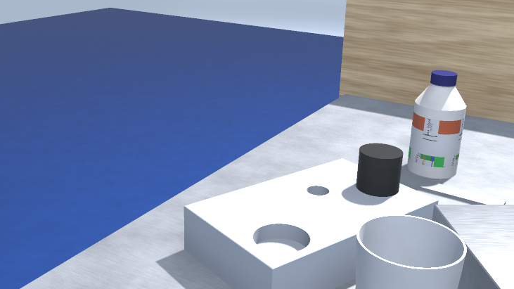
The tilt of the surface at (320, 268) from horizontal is 90 deg.
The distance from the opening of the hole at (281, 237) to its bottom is 0.6 inches.
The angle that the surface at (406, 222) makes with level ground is 87 deg.
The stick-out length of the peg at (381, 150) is 1.5 inches.
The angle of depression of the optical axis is 21 deg.
